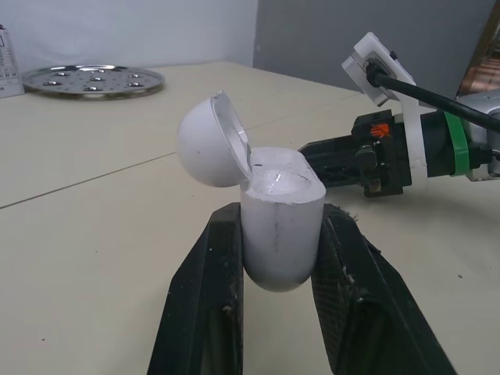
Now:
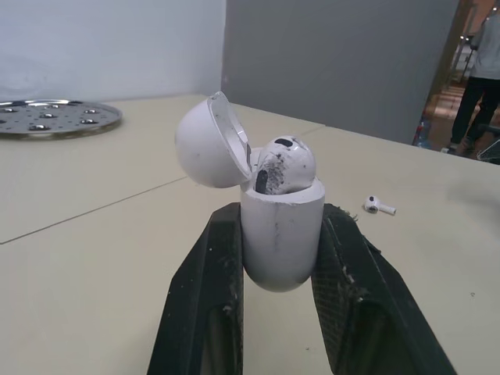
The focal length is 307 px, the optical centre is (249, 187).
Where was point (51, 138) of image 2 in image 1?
[103, 99]
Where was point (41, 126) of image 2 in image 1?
[94, 88]
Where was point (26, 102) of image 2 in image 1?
[77, 67]
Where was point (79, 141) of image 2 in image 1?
[128, 102]
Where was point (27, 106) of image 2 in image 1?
[77, 71]
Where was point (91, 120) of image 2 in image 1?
[136, 83]
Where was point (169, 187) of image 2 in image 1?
hidden
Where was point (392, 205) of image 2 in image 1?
hidden
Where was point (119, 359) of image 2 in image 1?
hidden
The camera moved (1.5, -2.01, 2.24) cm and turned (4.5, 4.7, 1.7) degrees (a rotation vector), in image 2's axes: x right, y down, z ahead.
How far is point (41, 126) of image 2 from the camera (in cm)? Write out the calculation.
Same point in image 1: (94, 88)
Lens distortion: small
Without the rotation = (94, 88) rotated by (-4.5, -4.7, -1.7) degrees = (62, 115)
Shift in x = 62 - 41 = 21 px
Pixels from centre = 62 - 249 = -187 px
Depth = (focal length * move right - pixels from centre * move ahead) / shift = (307 * 1.5 - (-187) * 2.24) / 21 = (460.5 - (-418.88)) / 21 = 879.38 / 21 = 41.9 cm
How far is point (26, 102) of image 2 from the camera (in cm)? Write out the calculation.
Same point in image 1: (77, 67)
Lens distortion: small
Without the rotation = (77, 67) rotated by (-4.5, -4.7, -1.7) degrees = (44, 94)
Shift in x = 44 - 26 = 18 px
Pixels from centre = 44 - 249 = -205 px
Depth = (focal length * move right - pixels from centre * move ahead) / shift = (307 * 1.5 - (-205) * 2.24) / 18 = (460.5 - (-459.2)) / 18 = 919.7 / 18 = 51.1 cm
